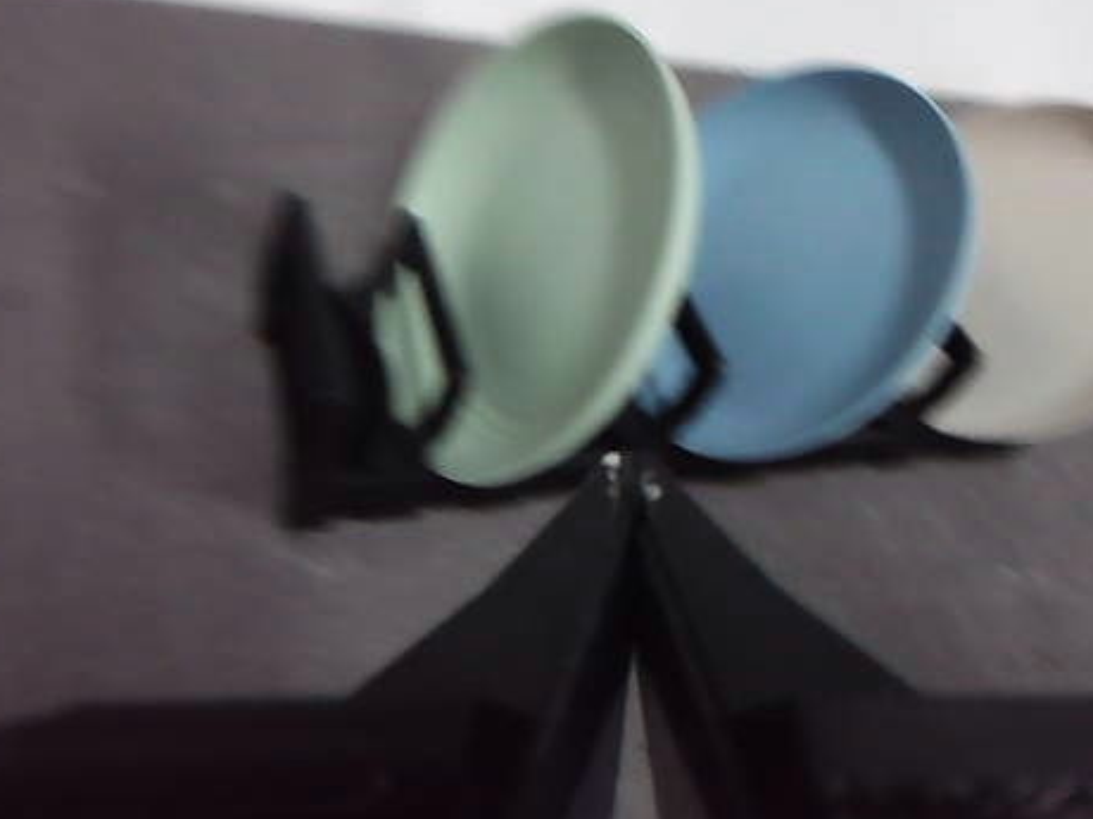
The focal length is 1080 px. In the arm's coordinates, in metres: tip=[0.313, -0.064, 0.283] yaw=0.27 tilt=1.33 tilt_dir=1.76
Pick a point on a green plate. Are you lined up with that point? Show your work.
Green plate: pixel (554, 248)
Spot straight below the gripper: below the image
Error right in the image ≈ 0.017 m
Error up in the image ≈ 0.286 m
Image right, in the arm's axes = (cos(yaw), sin(yaw)) = (cos(0.27), sin(0.27)) = (0.964, 0.267)
Image up, in the arm's axes = (-sin(yaw), cos(yaw)) = (-0.267, 0.964)
Move = error right × image right + error up × image up = 0.017 × (0.964, 0.267) + 0.286 × (-0.267, 0.964) = (-0.060, 0.280) m
Goal = tip + move = (0.313, -0.064) + (-0.060, 0.280) = (0.253, 0.216) m
Length of the move = √((-0.060)² + 0.280²) = 0.286 m
Lined up (within 0.02 m)? 0.286 ≥ 0.02, so no
